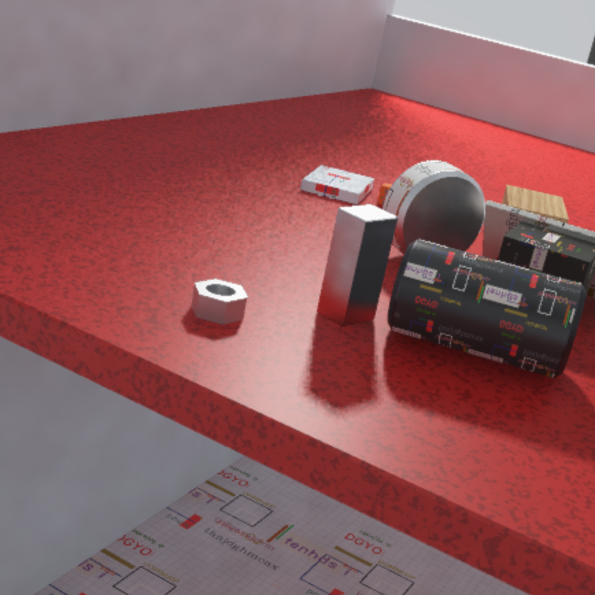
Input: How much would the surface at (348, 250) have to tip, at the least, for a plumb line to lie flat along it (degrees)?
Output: 0
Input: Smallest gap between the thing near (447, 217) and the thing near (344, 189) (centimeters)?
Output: 12.7
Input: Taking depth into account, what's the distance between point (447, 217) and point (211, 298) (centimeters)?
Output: 26.1
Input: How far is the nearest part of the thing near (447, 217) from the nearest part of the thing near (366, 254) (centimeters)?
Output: 11.2
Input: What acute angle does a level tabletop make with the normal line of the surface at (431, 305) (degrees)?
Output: 5
